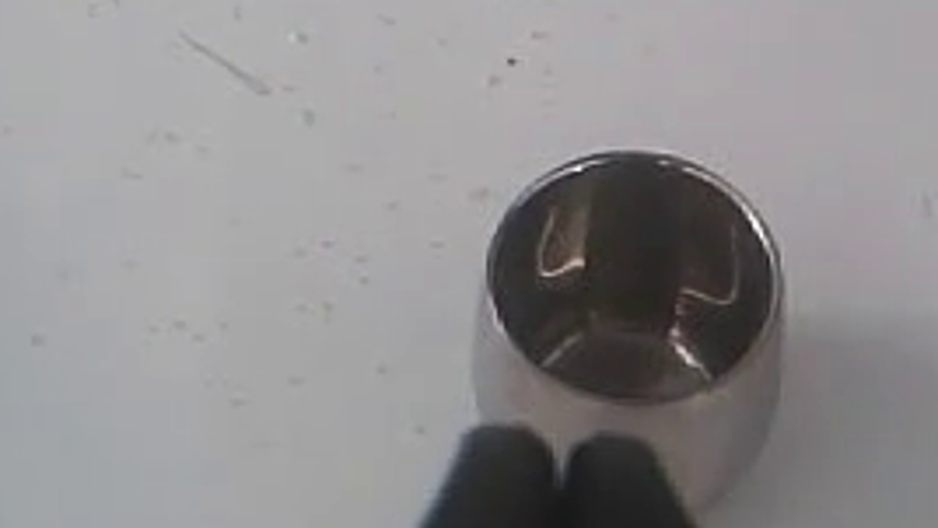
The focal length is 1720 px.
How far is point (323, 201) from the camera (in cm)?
48.8
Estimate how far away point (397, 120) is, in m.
0.51
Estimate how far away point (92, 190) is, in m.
0.49
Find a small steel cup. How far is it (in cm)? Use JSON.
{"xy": [628, 316], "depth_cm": 44.2}
